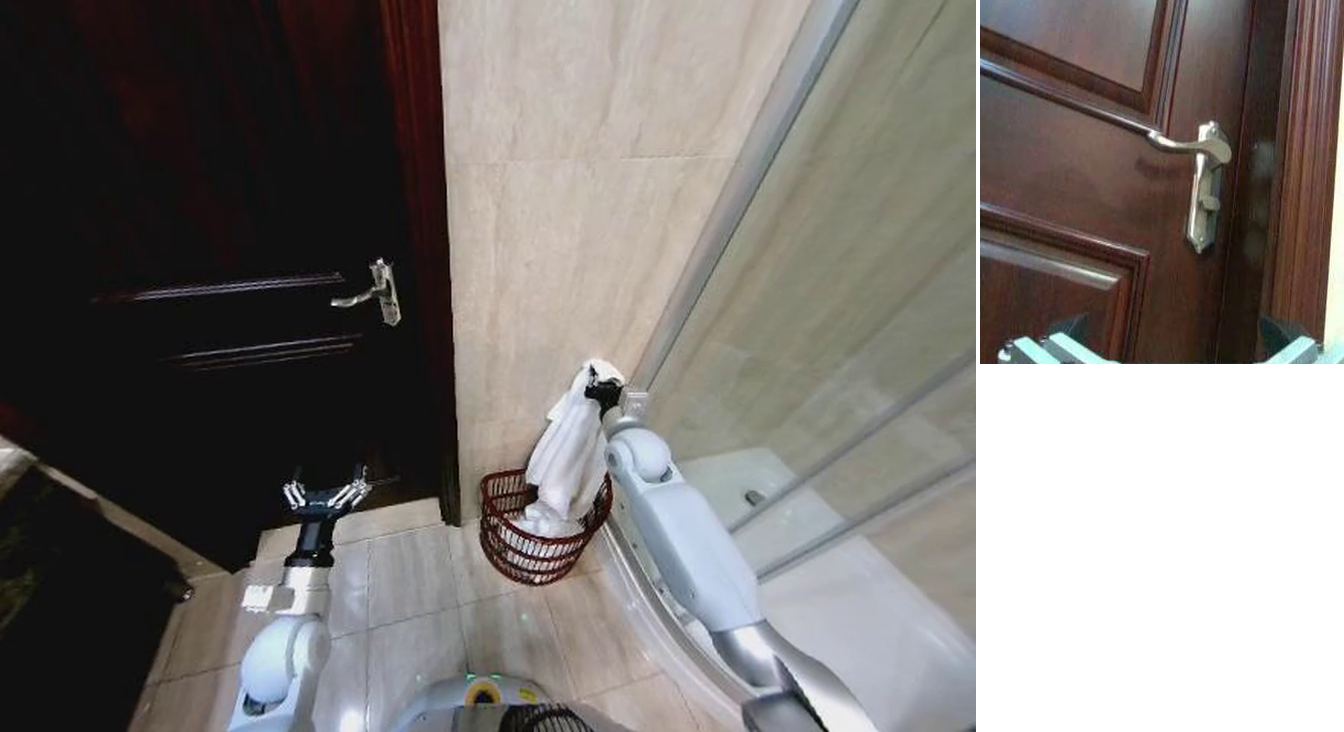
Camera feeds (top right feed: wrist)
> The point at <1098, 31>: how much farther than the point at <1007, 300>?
90 mm
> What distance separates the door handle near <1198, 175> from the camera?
516 mm
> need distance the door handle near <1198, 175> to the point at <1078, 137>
172 mm
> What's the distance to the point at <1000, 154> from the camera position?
443 mm
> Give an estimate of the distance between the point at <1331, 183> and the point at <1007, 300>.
413 mm
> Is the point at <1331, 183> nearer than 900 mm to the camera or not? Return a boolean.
True
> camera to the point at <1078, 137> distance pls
477 mm
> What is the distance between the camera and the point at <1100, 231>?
468 mm
